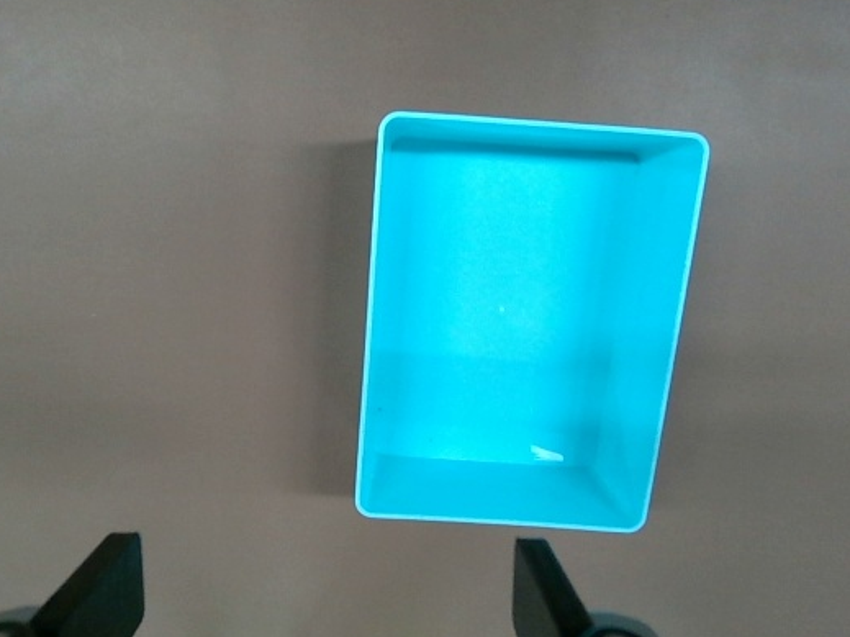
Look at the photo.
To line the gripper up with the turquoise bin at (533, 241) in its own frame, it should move 15.5 centimeters to the right and 8.1 centimeters up.
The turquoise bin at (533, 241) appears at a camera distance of 56.5 centimeters.
